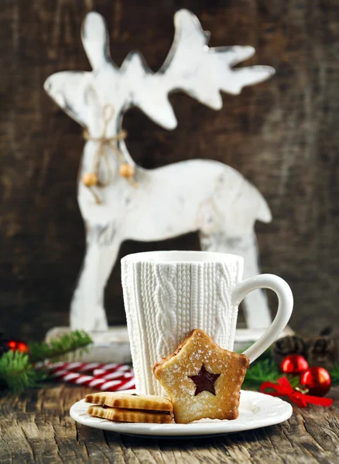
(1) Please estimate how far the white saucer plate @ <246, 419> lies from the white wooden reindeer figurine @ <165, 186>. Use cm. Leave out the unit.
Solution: 38.7
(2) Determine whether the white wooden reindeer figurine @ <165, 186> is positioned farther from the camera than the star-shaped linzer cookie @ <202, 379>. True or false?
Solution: true
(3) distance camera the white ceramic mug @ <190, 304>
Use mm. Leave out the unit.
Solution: 643
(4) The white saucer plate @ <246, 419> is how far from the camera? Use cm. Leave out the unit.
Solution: 61.9
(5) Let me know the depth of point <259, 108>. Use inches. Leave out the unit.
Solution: 40.0
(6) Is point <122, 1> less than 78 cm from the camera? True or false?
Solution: false
